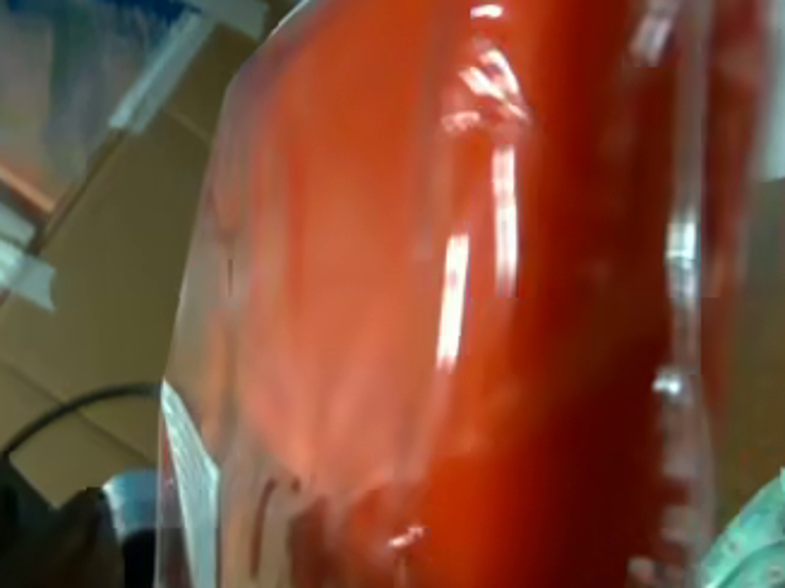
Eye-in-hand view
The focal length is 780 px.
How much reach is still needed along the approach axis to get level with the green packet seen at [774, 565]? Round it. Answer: 25 cm
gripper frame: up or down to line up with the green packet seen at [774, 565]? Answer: down
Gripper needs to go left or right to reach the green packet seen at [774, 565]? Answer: right
